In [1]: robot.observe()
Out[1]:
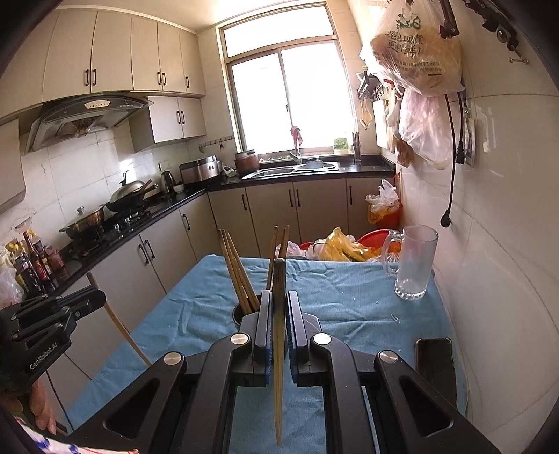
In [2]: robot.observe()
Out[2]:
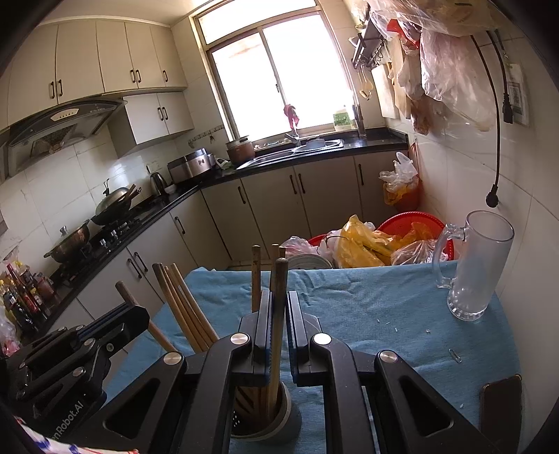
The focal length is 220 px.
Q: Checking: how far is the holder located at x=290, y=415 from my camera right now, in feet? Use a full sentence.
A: From where the picture was taken, the holder located at x=290, y=415 is about 0.5 feet away.
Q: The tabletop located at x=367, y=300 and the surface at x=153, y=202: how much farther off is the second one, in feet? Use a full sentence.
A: Compared with the tabletop located at x=367, y=300, the surface at x=153, y=202 is farther from the lens by 3.7 feet.
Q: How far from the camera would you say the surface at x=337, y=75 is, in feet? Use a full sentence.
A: From the viewpoint of this photo, the surface at x=337, y=75 is 4.3 feet away.
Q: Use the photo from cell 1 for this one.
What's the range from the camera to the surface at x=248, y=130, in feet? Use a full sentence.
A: The surface at x=248, y=130 is at a depth of 6.4 feet.
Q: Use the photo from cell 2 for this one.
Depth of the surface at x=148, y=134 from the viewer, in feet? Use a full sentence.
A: The surface at x=148, y=134 sits 4.2 feet from the camera.
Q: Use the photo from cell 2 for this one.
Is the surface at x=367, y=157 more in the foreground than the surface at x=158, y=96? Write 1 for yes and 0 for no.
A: 1
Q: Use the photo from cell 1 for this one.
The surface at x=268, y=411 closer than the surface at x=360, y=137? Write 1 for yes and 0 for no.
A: 1
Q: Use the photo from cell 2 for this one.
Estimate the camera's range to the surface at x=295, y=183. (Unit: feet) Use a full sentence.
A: The camera is separated from the surface at x=295, y=183 by 4.2 feet.
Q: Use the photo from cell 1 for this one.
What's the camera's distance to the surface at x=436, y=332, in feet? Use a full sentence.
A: The surface at x=436, y=332 lies at roughly 1.0 feet from the camera.
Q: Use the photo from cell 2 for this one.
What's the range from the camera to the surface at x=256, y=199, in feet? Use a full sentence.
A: The scene depth at the surface at x=256, y=199 is 4.7 feet.
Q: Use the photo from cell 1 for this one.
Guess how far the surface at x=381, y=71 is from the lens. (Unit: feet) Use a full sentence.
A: Measured from the camera, the surface at x=381, y=71 is 1.2 feet away.
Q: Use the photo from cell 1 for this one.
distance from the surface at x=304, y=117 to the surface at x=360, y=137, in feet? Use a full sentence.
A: The Euclidean distance from the surface at x=304, y=117 to the surface at x=360, y=137 measures 1.9 feet.
